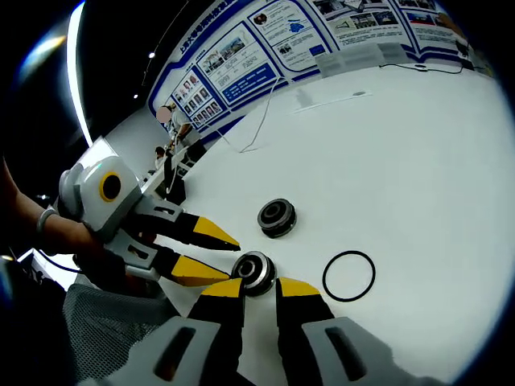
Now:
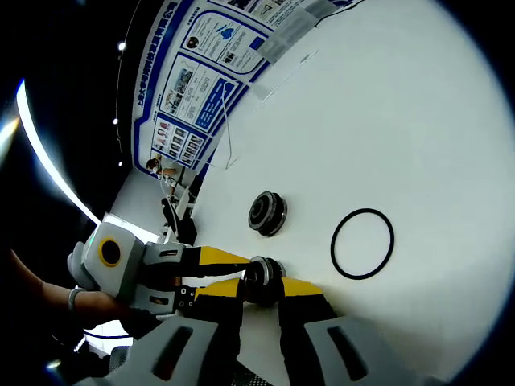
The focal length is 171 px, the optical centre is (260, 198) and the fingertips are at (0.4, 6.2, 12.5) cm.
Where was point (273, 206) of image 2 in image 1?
[287, 215]
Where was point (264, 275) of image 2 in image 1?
[261, 271]
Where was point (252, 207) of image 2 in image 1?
[265, 206]
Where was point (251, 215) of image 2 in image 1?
[263, 213]
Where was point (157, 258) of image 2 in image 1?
[151, 210]
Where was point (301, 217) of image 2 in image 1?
[305, 232]
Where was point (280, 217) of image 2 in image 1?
[288, 226]
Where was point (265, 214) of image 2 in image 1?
[279, 219]
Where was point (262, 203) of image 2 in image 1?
[279, 208]
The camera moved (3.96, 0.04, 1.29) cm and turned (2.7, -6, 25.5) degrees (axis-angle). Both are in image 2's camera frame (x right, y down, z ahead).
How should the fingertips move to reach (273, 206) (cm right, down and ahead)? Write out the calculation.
Same point in image 1: (287, 215)
Lens distortion: small
With the camera's turn undone = (287, 215) rotated by (-2.7, 6, -25.5) degrees = (312, 206)
Parallax in x = 312 − 273 = 39 px
Pixels from centre = 312 − 260 = 52 px
Depth = (focal length × move right − pixels from centre × move ahead) ÷ parallax = (171 × 3.96 − 52 × 1.29) ÷ 39 = (677.16 − 67.08) ÷ 39 = 610.08 ÷ 39 = 15.6 cm
Right of the camera = (x − centre x) × depth ÷ focal length = (273 − 260) × 15.6 ÷ 171 = 1.2 cm
Down from the camera = (y − centre y) × depth ÷ focal length = (206 − 198) × 15.6 ÷ 171 = 0.7 cm
From the fingertips = (right, down, depth) − fingertips = (1.2, 0.7, 15.6) − (0.4, 6.2, 12.5) = (0.8, -5.5, 3.1) cm
Would closing now pinch that exact spot? no
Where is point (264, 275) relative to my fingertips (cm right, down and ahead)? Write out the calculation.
Same point in image 1: (261, 271)
Lens distortion: small
With the camera's turn undone = (261, 271) rotated by (-2.7, 6, -25.5) degrees = (313, 270)
Parallax in x = 313 − 264 = 49 px
Pixels from centre = 313 − 260 = 53 px
Depth = (focal length × move right − pixels from centre × move ahead) ÷ parallax = (171 × 3.96 − 53 × 1.29) ÷ 49 = (677.16 − 68.37) ÷ 49 = 608.79 ÷ 49 = 12.4 cm
Right of the camera ≈ 0.3 cm
Down from the camera ≈ 6.0 cm
From the fingertips = (right, down, depth) − fingertips = (0.3, 6.0, 12.4) − (0.4, 6.2, 12.5) = (-0.1, -0.2, -0.1) cm
Would closing now pinch that exact spot? yes
